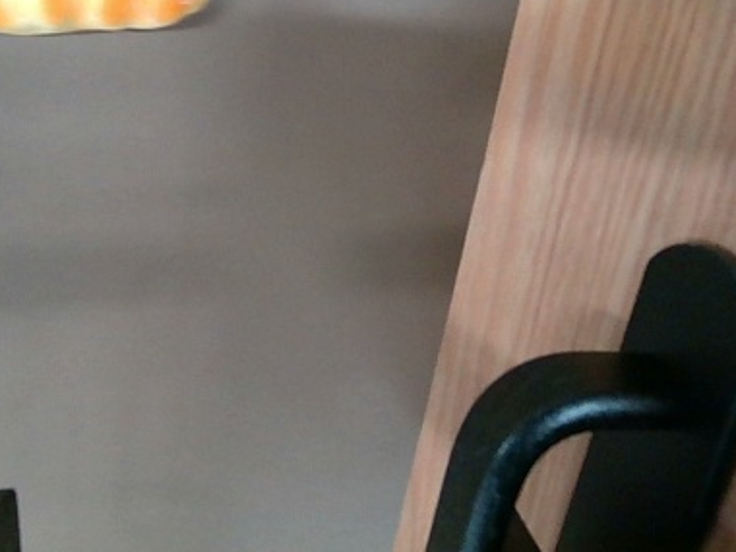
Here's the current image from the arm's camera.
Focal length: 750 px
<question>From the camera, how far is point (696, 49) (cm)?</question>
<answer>Roughly 14.8 centimetres.</answer>
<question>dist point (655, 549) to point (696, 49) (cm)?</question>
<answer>Roughly 9.3 centimetres.</answer>
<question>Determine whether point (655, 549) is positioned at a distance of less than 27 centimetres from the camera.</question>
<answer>Yes.</answer>
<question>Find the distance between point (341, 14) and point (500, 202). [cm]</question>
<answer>Roughly 17.4 centimetres.</answer>
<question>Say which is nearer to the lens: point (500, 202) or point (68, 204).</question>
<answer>Point (500, 202).</answer>
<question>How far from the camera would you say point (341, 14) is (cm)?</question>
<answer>Roughly 34.2 centimetres.</answer>
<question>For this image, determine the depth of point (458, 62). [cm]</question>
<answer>Roughly 36.4 centimetres.</answer>
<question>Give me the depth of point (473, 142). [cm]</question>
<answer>Roughly 38.3 centimetres.</answer>
